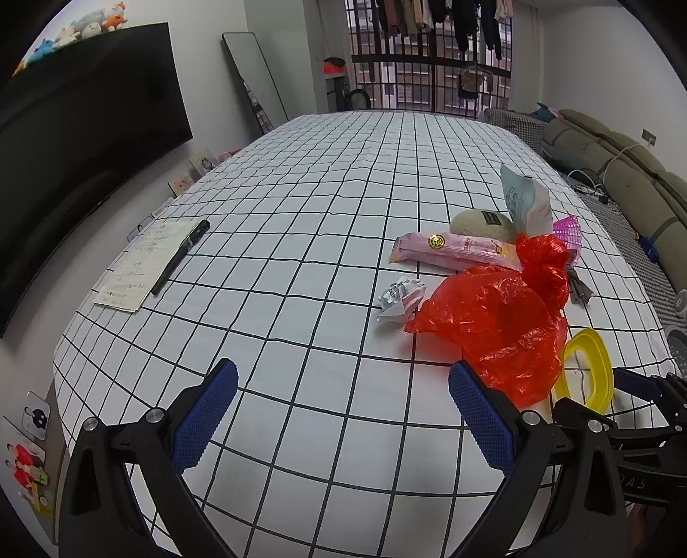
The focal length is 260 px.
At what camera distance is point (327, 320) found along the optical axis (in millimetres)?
214

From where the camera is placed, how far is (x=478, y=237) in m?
0.224

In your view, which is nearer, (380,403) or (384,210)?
(380,403)

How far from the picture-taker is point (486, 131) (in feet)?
2.109

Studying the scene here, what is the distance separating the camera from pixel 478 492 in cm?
11.0

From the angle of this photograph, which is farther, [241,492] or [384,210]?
[384,210]

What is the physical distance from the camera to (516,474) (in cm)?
4.1

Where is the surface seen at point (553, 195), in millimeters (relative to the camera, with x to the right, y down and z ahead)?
(386, -169, 349)

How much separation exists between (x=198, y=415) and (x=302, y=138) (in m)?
0.699

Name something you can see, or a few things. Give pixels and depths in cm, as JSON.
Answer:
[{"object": "red plastic bag", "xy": [493, 326], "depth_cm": 14.0}, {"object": "notepad", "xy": [141, 266], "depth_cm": 29.0}, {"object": "pen", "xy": [183, 254], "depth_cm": 29.6}, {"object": "crumpled paper", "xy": [399, 300], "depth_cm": 17.9}, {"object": "pink wrapper", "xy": [450, 249], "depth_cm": 22.4}]

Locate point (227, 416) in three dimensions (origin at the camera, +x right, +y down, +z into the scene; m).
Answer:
(-0.084, 0.093, 0.160)

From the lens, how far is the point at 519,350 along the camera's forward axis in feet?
0.443

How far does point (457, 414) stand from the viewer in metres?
0.150

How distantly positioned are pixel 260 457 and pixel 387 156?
0.503m

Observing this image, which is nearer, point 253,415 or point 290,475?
point 290,475

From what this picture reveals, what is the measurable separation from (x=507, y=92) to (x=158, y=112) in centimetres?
406.3

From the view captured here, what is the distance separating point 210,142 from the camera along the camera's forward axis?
4.585ft

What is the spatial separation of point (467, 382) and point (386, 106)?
4.097m
